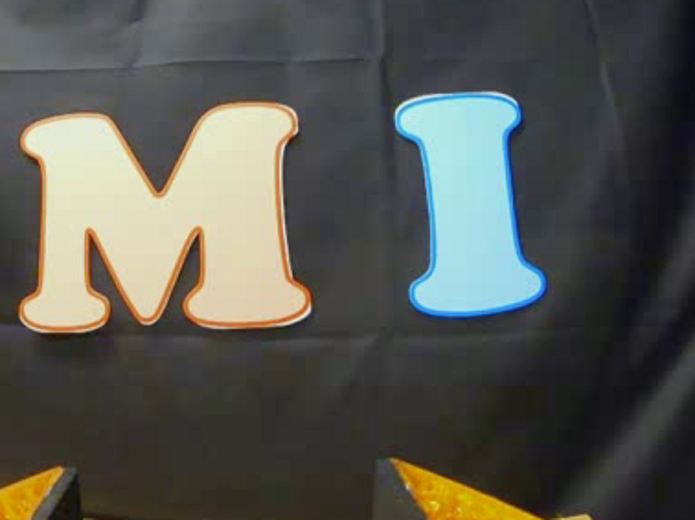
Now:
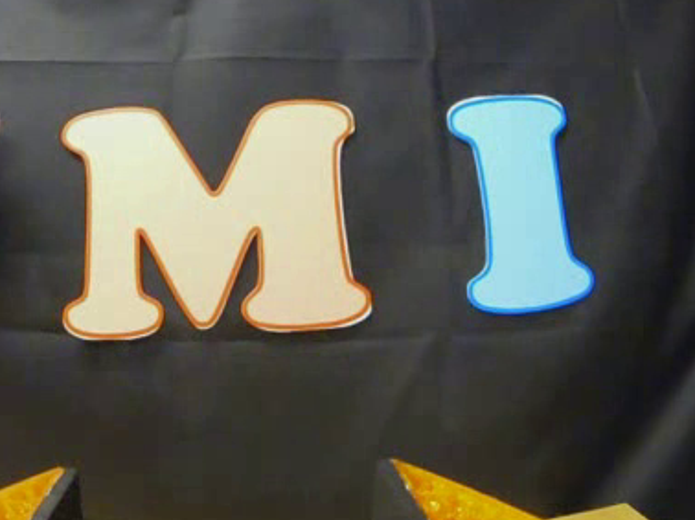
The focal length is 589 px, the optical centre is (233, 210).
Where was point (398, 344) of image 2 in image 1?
[338, 344]
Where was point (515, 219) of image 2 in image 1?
[462, 220]
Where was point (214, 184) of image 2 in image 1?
[159, 186]
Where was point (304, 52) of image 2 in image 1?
[253, 54]
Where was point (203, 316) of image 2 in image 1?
[146, 313]
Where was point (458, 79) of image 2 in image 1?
[408, 78]
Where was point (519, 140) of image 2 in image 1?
[469, 139]
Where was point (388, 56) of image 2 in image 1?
[337, 56]
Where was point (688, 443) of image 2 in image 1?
[664, 447]
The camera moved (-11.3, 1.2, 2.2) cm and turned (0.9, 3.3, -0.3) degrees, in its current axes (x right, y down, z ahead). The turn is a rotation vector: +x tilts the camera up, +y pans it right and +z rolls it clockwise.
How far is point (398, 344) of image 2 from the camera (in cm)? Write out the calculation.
In image 1: (338, 344)
Lens distortion: too large to triangulate
Depth by eye ~ 67.8 cm
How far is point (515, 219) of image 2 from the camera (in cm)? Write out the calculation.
In image 1: (462, 220)
Lens distortion: too large to triangulate
Depth by eye ~ 69.4 cm
